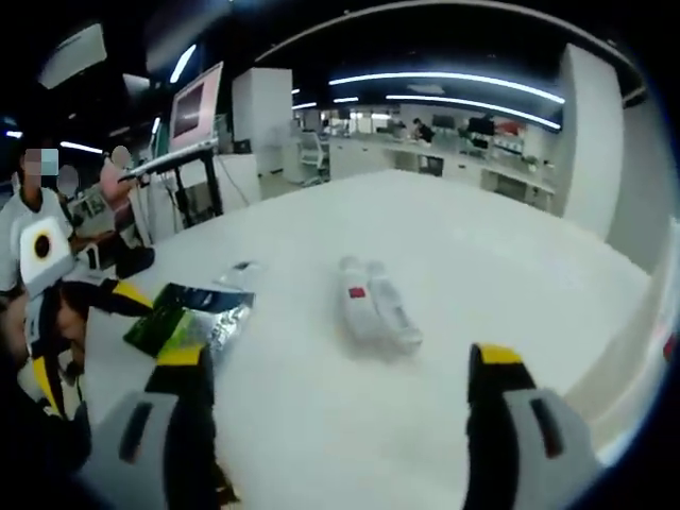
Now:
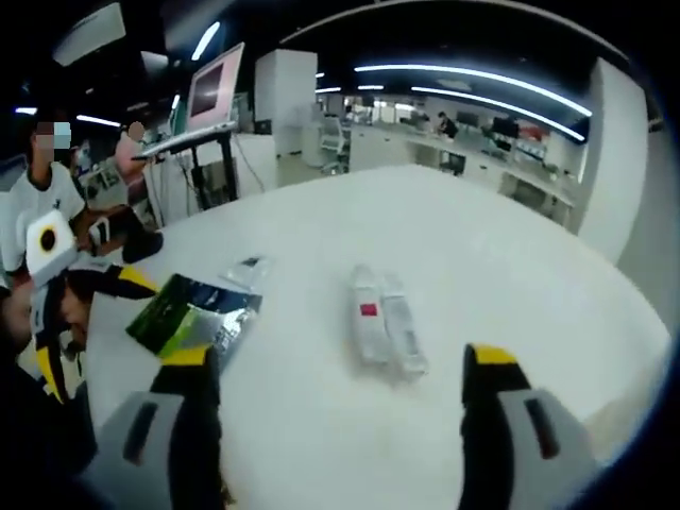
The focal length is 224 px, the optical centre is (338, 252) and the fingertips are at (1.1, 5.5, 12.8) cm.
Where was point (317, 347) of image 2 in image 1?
[311, 334]
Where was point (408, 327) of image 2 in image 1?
[396, 304]
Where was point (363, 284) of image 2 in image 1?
[351, 272]
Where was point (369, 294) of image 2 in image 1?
[357, 280]
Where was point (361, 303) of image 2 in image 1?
[350, 287]
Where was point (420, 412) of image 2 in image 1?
[419, 383]
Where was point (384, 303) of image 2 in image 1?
[371, 286]
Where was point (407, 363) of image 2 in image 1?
[401, 337]
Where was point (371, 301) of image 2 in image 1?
[359, 285]
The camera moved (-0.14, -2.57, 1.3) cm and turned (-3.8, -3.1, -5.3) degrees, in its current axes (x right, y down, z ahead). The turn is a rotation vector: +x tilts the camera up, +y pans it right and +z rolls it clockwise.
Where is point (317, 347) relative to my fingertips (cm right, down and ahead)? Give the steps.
In image 1: (311, 334)
Lens distortion: too large to triangulate
Estimated depth: about 19.3 cm
Right of the camera: about -2.0 cm
Down from the camera: about 8.9 cm
Offset = (right, down, depth) - fingertips = (-2.0, 8.9, 19.3) - (1.1, 5.5, 12.8) = (-3.1, 3.4, 6.5) cm
Between the fingers? no
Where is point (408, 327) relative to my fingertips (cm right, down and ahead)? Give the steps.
In image 1: (396, 304)
Lens distortion: too large to triangulate
Estimated depth: about 18.1 cm
Right of the camera: about 6.1 cm
Down from the camera: about 6.6 cm
Offset = (right, down, depth) - fingertips = (6.1, 6.6, 18.1) - (1.1, 5.5, 12.8) = (5.0, 1.1, 5.3) cm
Between the fingers? no
